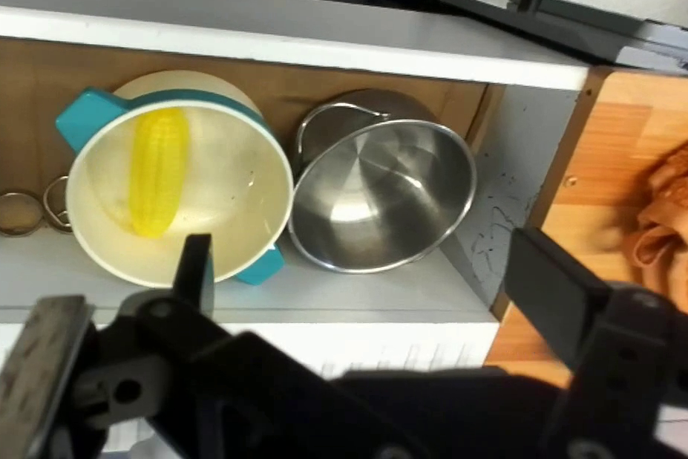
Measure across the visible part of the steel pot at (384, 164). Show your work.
Real size ≈ 12.4 cm
Opposite edges: (376, 271), (391, 91)
Apparent size = √((391 − 376)² + (271 − 91)²) = 181 px
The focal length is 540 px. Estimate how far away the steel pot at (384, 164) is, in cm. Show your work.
Depth = focal length × real size / apparent size = 540 × 12.4 / 181 = 37.0 cm
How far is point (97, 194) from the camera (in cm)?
33.0
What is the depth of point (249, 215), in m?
0.351
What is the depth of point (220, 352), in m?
0.094
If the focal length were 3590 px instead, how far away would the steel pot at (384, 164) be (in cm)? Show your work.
Depth = focal length × real size / apparent size = 3590 × 12.4 / 181 = 245.9 cm
